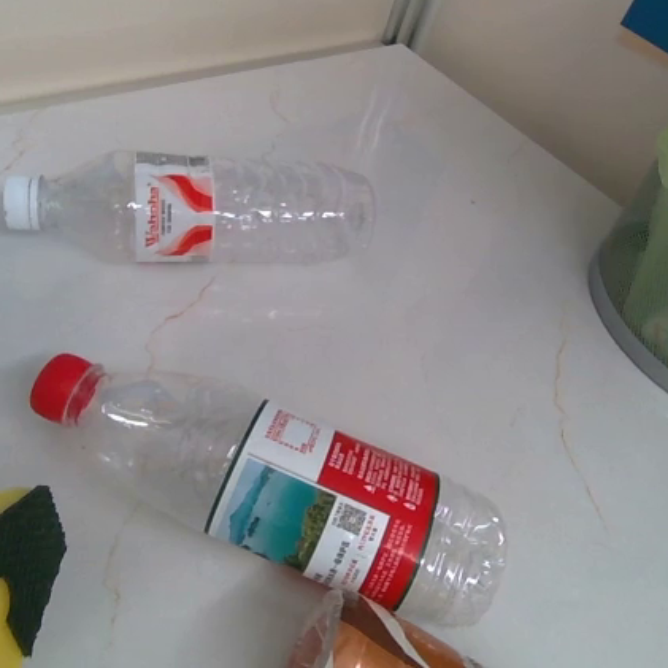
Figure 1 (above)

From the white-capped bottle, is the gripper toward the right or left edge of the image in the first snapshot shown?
right
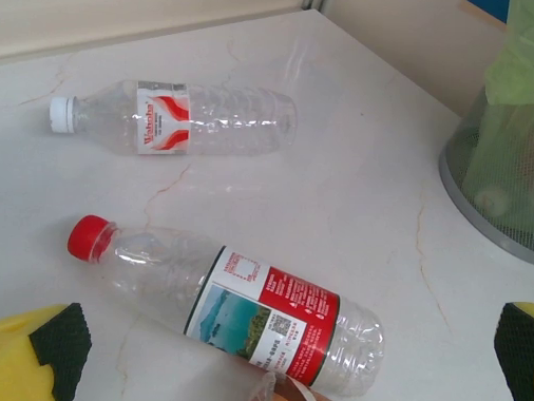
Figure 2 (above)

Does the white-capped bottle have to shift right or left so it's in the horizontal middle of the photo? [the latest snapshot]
right
